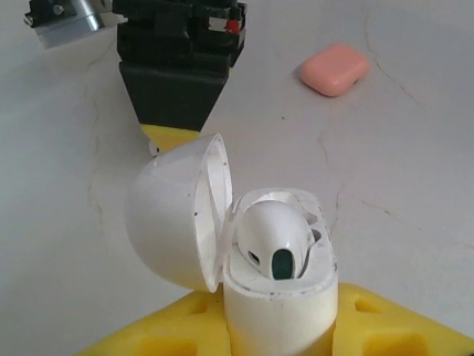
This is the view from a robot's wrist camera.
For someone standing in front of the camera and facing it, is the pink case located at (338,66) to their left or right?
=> left
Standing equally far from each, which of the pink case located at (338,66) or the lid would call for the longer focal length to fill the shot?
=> the lid
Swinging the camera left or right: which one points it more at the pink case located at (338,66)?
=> right
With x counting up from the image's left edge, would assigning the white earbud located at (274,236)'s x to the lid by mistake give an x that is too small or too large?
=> too large
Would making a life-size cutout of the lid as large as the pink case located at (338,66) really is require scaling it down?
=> no
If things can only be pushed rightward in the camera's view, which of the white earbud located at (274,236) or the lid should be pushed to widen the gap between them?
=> the white earbud
